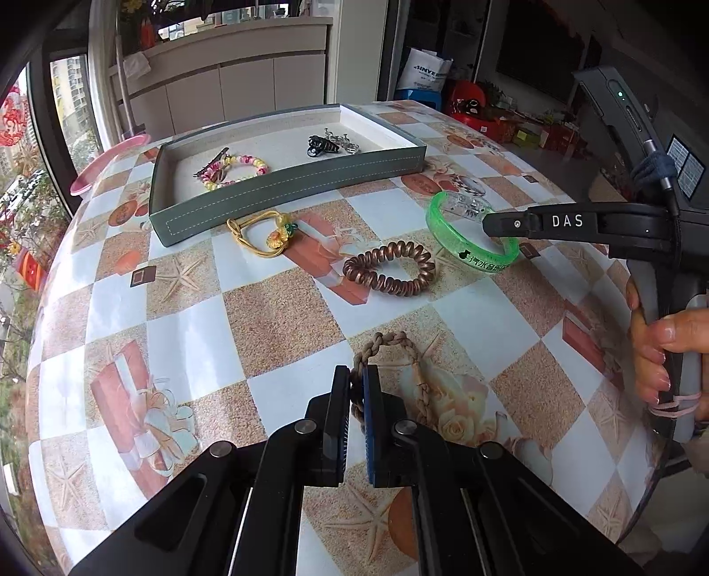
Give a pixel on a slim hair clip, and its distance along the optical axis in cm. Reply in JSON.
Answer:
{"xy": [214, 160], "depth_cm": 26.1}

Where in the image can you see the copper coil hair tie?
[390,268]

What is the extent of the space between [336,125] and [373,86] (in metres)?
1.249

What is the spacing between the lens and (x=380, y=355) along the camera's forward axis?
6.07 inches

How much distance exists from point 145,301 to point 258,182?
0.131 m

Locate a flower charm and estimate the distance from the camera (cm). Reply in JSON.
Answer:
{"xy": [262, 233], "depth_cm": 20.8}

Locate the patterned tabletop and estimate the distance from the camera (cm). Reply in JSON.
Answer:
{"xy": [275, 319], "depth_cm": 16.5}

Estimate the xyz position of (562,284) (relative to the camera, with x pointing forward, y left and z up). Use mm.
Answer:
(207, -196, 18)

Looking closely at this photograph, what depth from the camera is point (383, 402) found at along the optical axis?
0.290ft

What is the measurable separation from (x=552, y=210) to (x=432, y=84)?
5.909 ft

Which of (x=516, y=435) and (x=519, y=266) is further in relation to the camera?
(x=519, y=266)

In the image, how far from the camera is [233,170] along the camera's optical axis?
26.3 centimetres

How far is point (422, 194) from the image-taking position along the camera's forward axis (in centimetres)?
26.1

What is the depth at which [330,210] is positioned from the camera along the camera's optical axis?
0.232m

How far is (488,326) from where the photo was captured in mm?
173

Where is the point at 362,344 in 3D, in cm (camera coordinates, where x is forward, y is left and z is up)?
(15.9, -0.3, -2.4)

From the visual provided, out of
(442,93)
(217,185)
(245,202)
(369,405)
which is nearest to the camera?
(369,405)

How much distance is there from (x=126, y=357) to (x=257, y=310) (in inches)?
3.99

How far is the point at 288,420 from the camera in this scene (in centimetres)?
12.9

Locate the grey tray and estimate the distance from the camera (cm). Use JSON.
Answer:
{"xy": [284, 188], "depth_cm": 22.0}

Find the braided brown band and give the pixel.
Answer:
[401, 368]

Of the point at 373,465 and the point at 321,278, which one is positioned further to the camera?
the point at 321,278

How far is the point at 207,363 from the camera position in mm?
141
